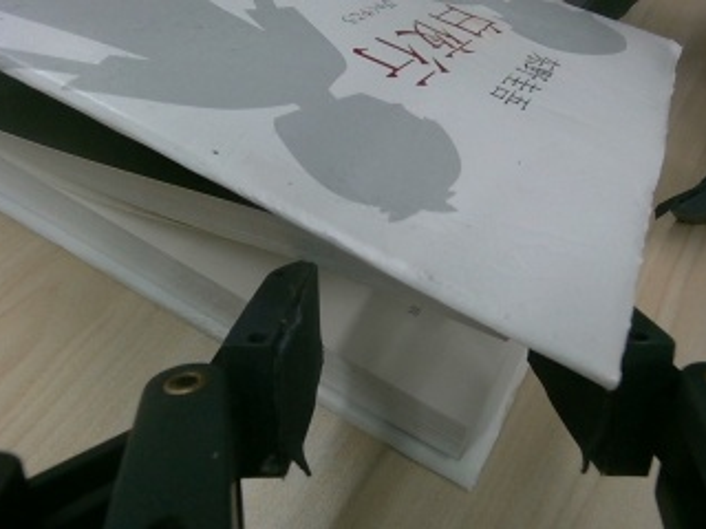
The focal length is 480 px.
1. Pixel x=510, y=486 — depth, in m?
approx. 0.130 metres
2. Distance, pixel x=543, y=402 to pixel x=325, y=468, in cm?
approx. 6.7 centimetres
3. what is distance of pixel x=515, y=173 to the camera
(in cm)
approx. 7.7 centimetres
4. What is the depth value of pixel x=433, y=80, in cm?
approx. 9.4 centimetres
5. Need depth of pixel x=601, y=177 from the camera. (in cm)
approx. 7.9 centimetres
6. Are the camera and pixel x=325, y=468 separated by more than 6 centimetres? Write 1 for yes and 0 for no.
1
